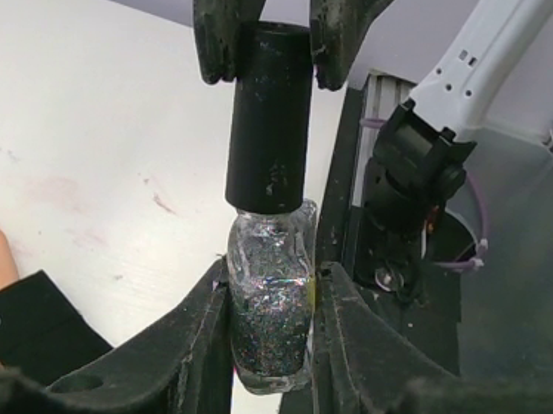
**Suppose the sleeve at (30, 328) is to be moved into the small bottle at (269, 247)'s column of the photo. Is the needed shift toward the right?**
Yes

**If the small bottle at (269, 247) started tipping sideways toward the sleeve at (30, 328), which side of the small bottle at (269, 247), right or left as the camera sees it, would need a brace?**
Left

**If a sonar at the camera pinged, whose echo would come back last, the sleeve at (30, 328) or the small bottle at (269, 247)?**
The sleeve

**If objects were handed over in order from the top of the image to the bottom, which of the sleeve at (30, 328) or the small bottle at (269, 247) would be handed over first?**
The small bottle

